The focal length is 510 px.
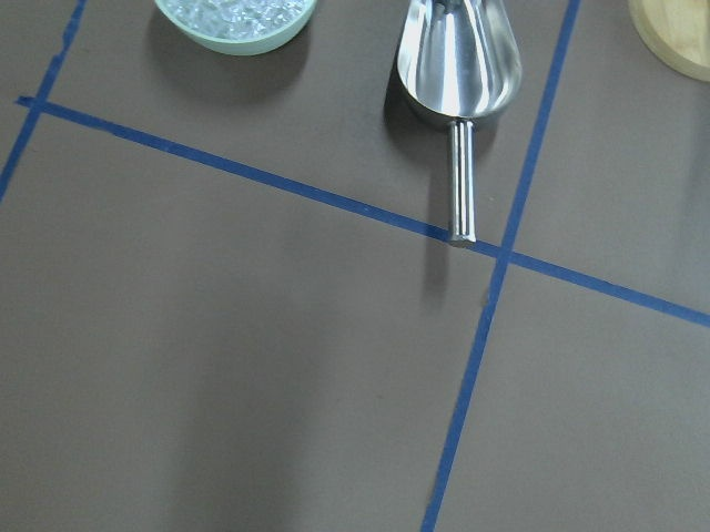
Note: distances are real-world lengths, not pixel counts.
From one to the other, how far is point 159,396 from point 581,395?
32.8 centimetres

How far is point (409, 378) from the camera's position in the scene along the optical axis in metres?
0.400

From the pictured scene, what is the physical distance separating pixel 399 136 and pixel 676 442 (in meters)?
0.328

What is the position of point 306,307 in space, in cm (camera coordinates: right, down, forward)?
(-3.9, 3.4, 40.5)

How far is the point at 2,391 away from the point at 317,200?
28.1 centimetres

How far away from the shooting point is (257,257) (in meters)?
0.409

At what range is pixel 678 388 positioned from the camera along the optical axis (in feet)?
1.336

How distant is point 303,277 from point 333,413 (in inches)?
4.26

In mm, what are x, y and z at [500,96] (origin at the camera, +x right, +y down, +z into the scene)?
(110, -128, 392)

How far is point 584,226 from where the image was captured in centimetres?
42.3

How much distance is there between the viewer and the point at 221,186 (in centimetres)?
41.6

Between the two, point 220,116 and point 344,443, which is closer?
point 344,443

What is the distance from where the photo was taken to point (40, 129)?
0.417m

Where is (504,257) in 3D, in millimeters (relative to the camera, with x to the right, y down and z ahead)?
(120, -5, 417)

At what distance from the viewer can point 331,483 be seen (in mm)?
387

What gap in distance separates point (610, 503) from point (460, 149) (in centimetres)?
29.4

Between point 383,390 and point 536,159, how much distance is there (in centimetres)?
22.9

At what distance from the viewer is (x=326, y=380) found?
1.304 ft

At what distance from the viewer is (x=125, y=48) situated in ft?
1.407

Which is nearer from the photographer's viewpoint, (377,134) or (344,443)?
(344,443)
